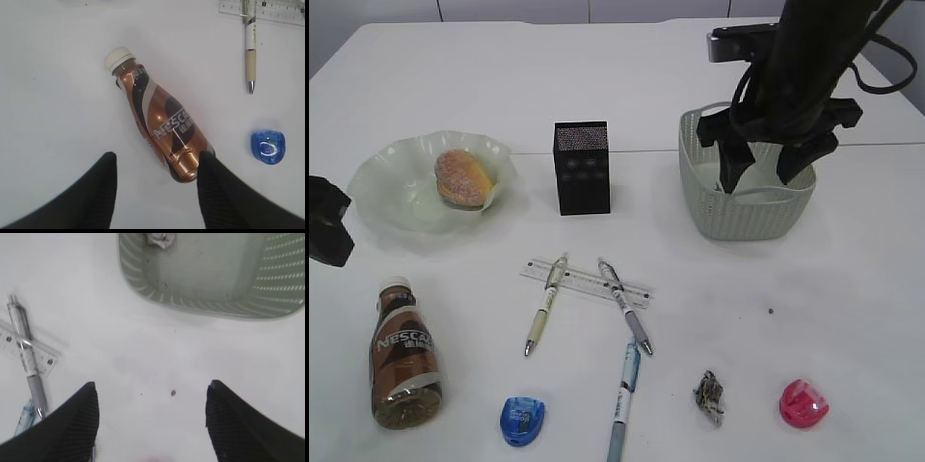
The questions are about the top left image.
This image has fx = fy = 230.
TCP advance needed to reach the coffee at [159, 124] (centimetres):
12.0
